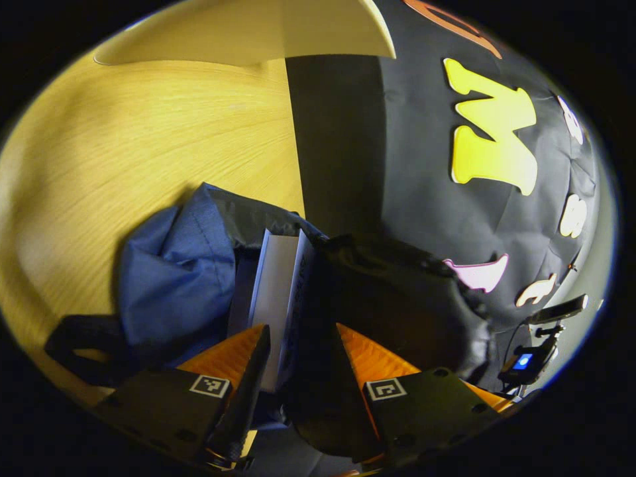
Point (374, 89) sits 28 centimeters from the camera.
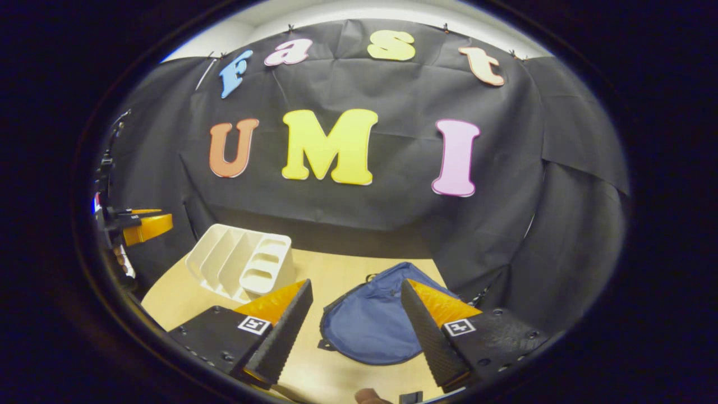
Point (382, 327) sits 36 centimeters from the camera.
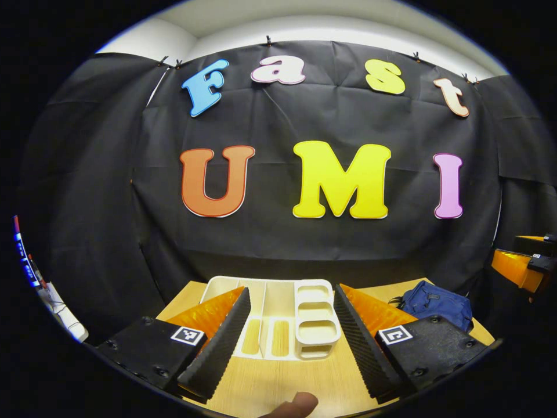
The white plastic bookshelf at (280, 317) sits 47 centimeters from the camera.
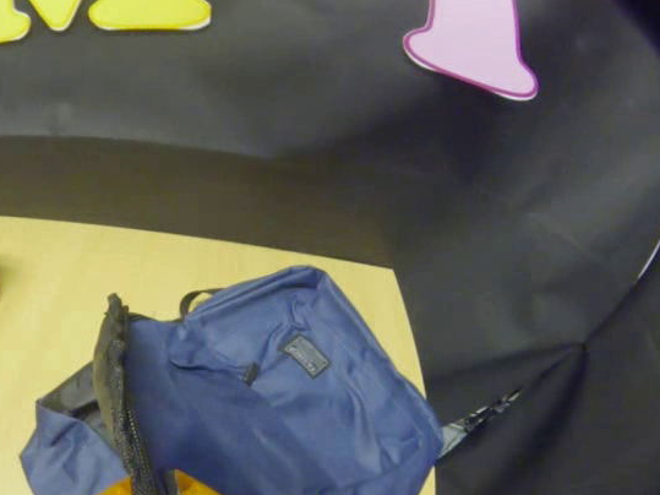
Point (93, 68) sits 36 centimeters from the camera.
